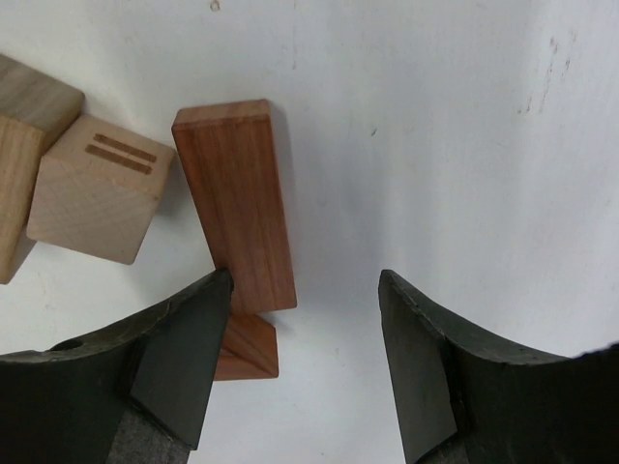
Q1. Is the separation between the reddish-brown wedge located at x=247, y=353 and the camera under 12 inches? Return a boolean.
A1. True

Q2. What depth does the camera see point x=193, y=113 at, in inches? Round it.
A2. 5 inches

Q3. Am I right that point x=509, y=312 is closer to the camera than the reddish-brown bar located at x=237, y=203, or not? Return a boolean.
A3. False

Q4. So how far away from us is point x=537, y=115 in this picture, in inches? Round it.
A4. 6 inches

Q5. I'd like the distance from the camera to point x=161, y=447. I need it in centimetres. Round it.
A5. 9 centimetres

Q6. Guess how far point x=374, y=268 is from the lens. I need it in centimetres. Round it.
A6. 18 centimetres

